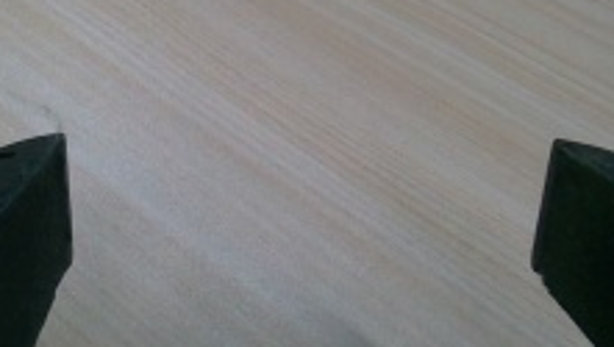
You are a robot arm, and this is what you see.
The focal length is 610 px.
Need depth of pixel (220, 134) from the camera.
Approx. 15.0 centimetres
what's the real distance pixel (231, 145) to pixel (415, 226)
Approx. 4.8 centimetres
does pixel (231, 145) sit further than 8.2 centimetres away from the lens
Yes
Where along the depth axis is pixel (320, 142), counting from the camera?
Approx. 15.6 centimetres
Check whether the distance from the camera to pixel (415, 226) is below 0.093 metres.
No
